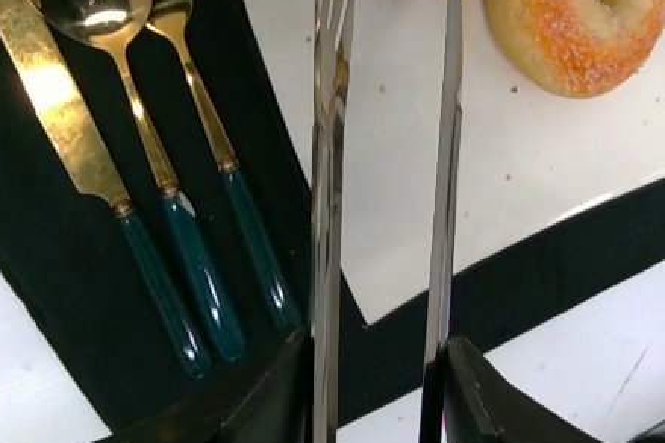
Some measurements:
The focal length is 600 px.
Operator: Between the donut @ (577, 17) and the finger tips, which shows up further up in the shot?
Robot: the donut @ (577, 17)
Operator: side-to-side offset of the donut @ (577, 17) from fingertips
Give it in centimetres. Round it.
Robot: 8 centimetres right
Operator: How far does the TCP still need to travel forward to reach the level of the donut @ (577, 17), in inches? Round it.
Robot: approximately 6 inches
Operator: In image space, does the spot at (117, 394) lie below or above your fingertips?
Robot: below
